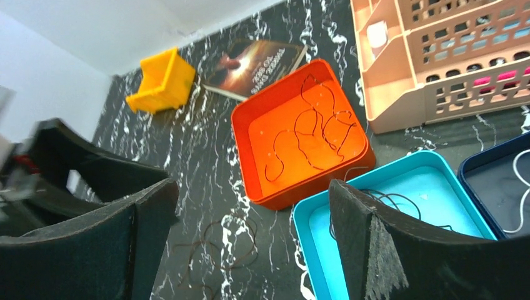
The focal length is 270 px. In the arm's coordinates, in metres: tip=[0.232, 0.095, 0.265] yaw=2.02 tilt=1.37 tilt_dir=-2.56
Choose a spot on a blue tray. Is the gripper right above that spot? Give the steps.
Blue tray: pixel (494, 187)
Going straight down, the gripper lands at: (361, 241)
Error right in the image ~ 0.151 m
Error up in the image ~ 0.045 m
Image right, in the arm's axes = (cos(yaw), sin(yaw)) = (cos(2.02), sin(2.02)) = (-0.434, 0.901)
Image up, in the arm's axes = (-sin(yaw), cos(yaw)) = (-0.901, -0.434)
Move = error right * image right + error up * image up = 0.151 * (-0.434, 0.901) + 0.045 * (-0.901, -0.434) = (-0.106, 0.117) m
Target = tip + move = (0.232, 0.095) + (-0.106, 0.117) = (0.126, 0.212) m
Length of the move = sqrt((-0.106)**2 + 0.117**2) = 0.158 m
Lined up (within 0.02 m)? 0.158 >= 0.02, so no
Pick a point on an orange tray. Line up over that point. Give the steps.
Orange tray: pixel (265, 115)
Going straight down, the gripper lands at: (361, 241)
Error right in the image ~ -0.135 m
Error up in the image ~ 0.238 m
Image right, in the arm's axes = (cos(yaw), sin(yaw)) = (cos(2.02), sin(2.02)) = (-0.434, 0.901)
Image up, in the arm's axes = (-sin(yaw), cos(yaw)) = (-0.901, -0.434)
Move = error right * image right + error up * image up = -0.135 * (-0.434, 0.901) + 0.238 * (-0.901, -0.434) = (-0.156, -0.225) m
Target = tip + move = (0.232, 0.095) + (-0.156, -0.225) = (0.076, -0.130) m
Length of the move = sqrt((-0.156)**2 + (-0.225)**2) = 0.274 m
Lined up to begin with (within 0.02 m)? 0.274 >= 0.02, so no
